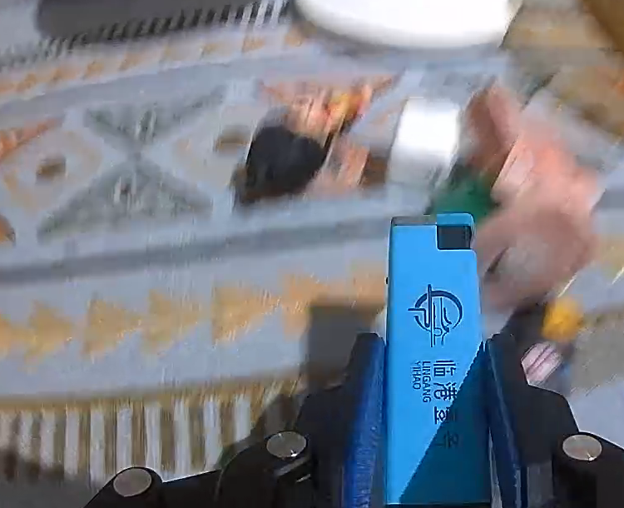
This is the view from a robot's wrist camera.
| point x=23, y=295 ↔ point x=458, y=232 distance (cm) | 17.6 |
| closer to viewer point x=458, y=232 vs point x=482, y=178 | point x=458, y=232 |
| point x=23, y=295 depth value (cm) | 19.3 |
